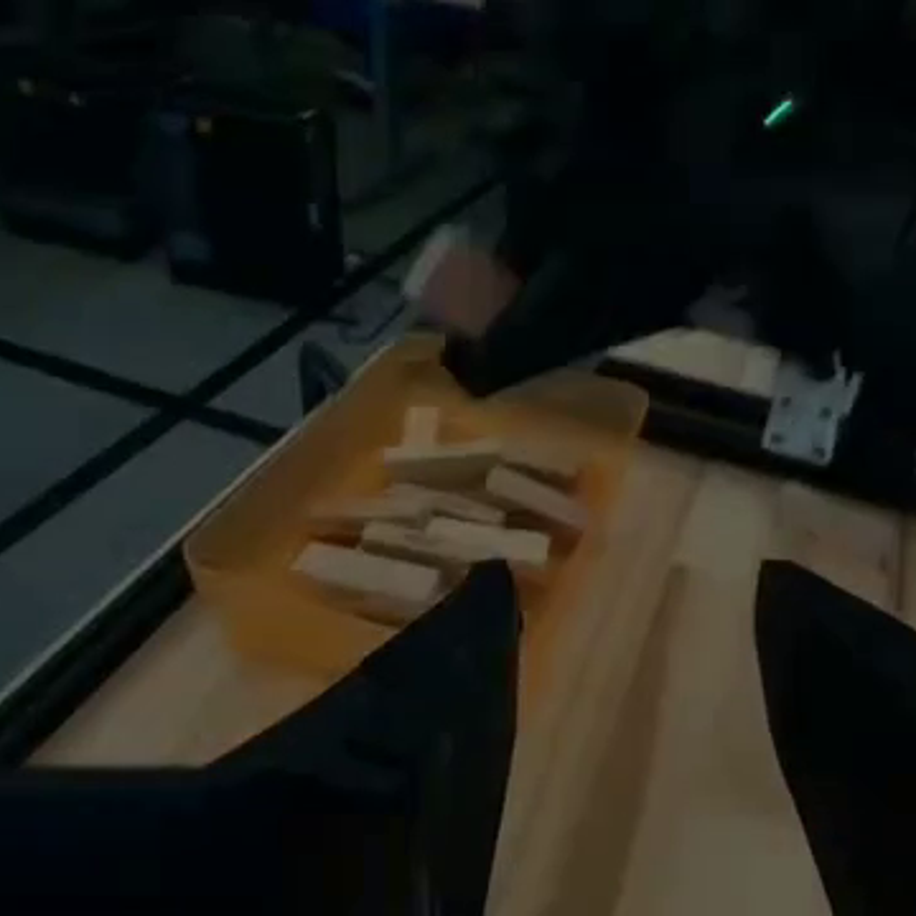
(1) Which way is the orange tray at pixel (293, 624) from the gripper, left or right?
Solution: left
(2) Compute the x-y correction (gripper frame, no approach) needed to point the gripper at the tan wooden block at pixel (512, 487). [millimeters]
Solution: left 49mm, down 132mm
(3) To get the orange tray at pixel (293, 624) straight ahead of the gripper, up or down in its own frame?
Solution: down
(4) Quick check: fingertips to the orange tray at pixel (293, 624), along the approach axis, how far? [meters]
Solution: 0.255m
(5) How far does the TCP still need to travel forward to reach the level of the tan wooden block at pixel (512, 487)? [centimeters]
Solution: 38.0cm
